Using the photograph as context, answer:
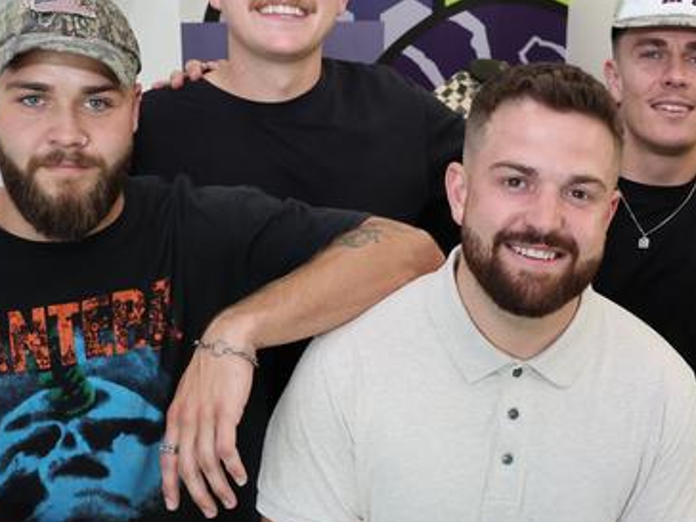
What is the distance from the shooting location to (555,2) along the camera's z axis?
627cm

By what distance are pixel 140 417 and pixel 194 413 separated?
24 centimetres

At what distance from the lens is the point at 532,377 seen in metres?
1.49

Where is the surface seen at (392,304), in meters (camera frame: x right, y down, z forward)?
(0.06, 0.06, 1.55)

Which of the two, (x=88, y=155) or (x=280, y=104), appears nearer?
(x=88, y=155)

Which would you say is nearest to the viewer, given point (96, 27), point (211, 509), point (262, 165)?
point (211, 509)

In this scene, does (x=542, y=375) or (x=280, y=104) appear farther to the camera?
(x=280, y=104)

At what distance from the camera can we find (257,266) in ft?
5.78

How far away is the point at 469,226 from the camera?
1525 millimetres

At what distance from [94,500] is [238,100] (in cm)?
81

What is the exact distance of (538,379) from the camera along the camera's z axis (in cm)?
149

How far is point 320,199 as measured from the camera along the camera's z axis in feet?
6.91

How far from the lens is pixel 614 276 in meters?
2.06

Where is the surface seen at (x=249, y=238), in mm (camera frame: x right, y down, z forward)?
(-150, -35, 1764)

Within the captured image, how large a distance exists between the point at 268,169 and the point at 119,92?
0.41 metres

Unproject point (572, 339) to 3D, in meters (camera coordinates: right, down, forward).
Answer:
(0.30, 0.11, 1.51)

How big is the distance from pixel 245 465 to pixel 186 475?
36 cm

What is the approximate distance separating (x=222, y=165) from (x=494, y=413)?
84 centimetres

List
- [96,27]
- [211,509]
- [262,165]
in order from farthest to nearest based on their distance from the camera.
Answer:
1. [262,165]
2. [96,27]
3. [211,509]

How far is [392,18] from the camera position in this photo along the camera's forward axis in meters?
6.03

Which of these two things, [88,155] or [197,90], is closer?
[88,155]

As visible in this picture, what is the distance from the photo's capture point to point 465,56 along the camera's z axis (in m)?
6.23

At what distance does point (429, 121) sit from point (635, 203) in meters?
0.43
